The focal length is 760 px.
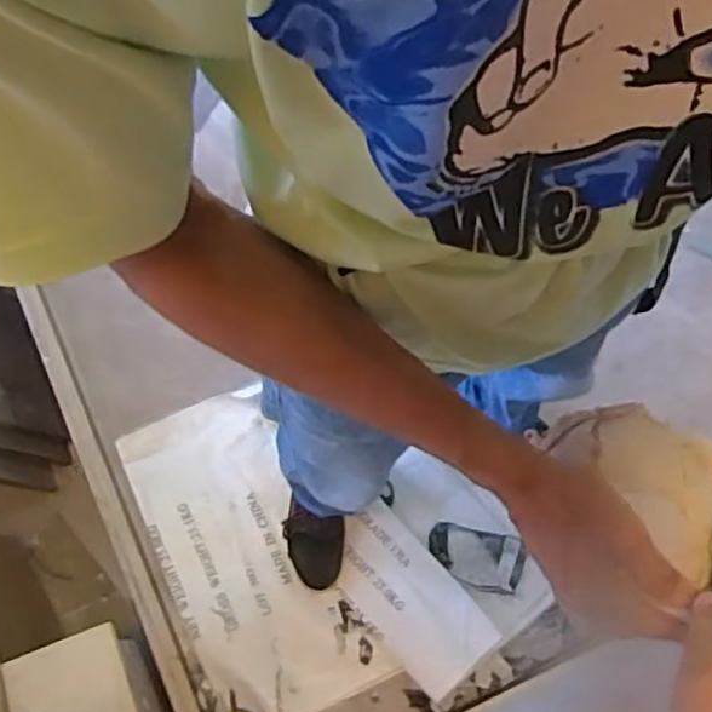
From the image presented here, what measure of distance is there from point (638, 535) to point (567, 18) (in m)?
0.288

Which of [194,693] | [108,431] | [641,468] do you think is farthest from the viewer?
[108,431]

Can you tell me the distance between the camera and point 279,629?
48.70 inches

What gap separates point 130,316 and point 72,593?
0.646 meters

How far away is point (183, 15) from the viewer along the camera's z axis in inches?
9.15

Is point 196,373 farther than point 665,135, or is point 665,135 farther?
point 196,373

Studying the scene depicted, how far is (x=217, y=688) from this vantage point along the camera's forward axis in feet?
3.940

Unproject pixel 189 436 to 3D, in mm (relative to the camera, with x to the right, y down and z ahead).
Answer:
(-295, 145, 1348)

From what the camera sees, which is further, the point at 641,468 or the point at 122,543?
the point at 122,543

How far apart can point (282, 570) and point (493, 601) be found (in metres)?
0.357

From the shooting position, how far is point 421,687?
3.843ft

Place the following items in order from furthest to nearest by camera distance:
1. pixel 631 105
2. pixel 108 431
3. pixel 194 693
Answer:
pixel 108 431 → pixel 194 693 → pixel 631 105

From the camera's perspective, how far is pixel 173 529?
4.239 feet

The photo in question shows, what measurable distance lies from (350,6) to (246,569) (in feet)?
3.797

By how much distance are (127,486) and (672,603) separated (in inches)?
41.49

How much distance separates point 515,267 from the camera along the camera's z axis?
43.0 cm

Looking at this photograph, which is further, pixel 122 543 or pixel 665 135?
pixel 122 543

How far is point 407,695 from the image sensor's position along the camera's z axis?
1.211m

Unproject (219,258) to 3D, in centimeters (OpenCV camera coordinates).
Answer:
(-7.0, -5.0, 40.1)

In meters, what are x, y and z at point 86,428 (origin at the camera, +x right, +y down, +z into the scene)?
(-0.470, 0.127, 1.329)

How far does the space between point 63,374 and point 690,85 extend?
4.144 ft

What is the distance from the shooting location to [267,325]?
1.336ft

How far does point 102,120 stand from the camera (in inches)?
11.42
